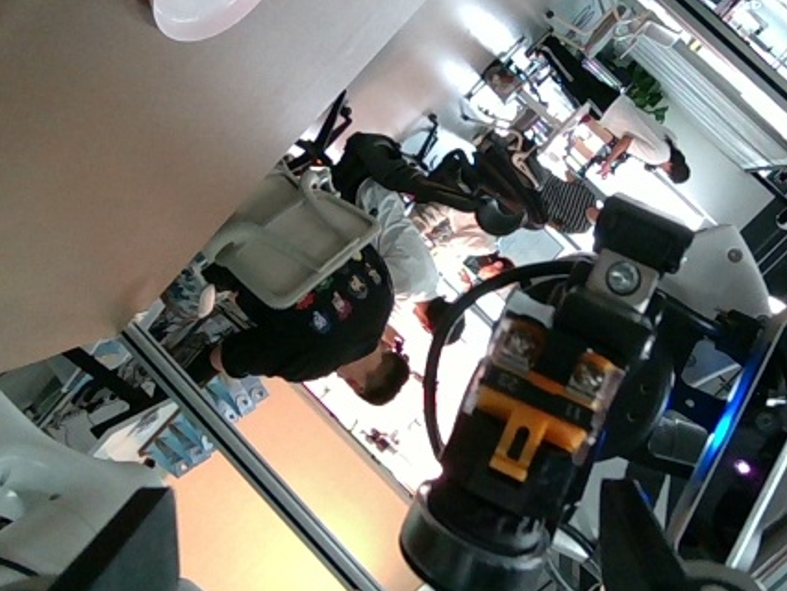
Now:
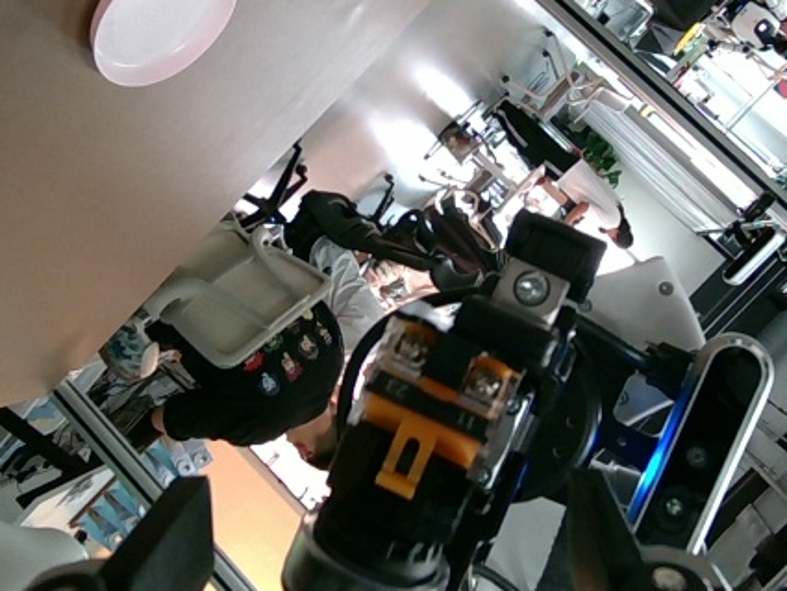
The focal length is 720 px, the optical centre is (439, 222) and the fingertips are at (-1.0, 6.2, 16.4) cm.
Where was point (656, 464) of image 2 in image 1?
[725, 428]
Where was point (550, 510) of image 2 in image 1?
[621, 463]
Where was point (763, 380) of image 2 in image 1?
out of view
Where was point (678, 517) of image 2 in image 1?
[745, 476]
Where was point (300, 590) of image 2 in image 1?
[417, 553]
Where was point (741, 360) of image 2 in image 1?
out of view
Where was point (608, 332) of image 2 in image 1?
[681, 303]
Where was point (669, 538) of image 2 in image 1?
[736, 492]
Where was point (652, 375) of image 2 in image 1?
[722, 341]
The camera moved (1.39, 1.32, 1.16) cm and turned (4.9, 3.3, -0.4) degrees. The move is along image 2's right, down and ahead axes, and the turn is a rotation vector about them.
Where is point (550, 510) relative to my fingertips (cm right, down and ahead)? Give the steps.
In image 1: (621, 463)
Lens distortion: small
Without the rotation = (621, 463) rotated by (-4.9, -3.3, 0.4) degrees = (581, 531)
Disparity in x = 581 - 550 = 31 px
Pixels from centre = 581 - 439 = 142 px
Depth = (focal length × move right - pixels from centre × move ahead) / disparity = (720 × 1.39 - 142 × 1.16) / 31 = (1000.8 - 164.72) / 31 = 836.08 / 31 = 27.0 cm
Right of the camera = (x - centre x) × depth / focal length = (550 - 439) × 27.0 / 720 = 4.2 cm
Down from the camera = (y - centre y) × depth / focal length = (510 - 222) × 27.0 / 720 = 10.8 cm
Offset = (right, down, depth) - fingertips = (4.2, 10.8, 27.0) - (-1.0, 6.2, 16.4) = (5.2, 4.6, 10.6) cm
Between the fingers? no
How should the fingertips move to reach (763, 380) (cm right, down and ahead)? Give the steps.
In image 1: out of view, so can't triangulate
Depth by eye ≈ 25.3 cm
Right of the camera = (x - centre x) × depth / focal length = (763 - 439) × 25.3 / 720 = 11.4 cm
Down from the camera = (y - centre y) × depth / focal length = (380 - 222) × 25.3 / 720 = 5.6 cm
Offset = (right, down, depth) - fingertips = (11.4, 5.6, 25.3) - (-1.0, 6.2, 16.4) = (12.4, -0.6, 8.9) cm
Between the fingers? no
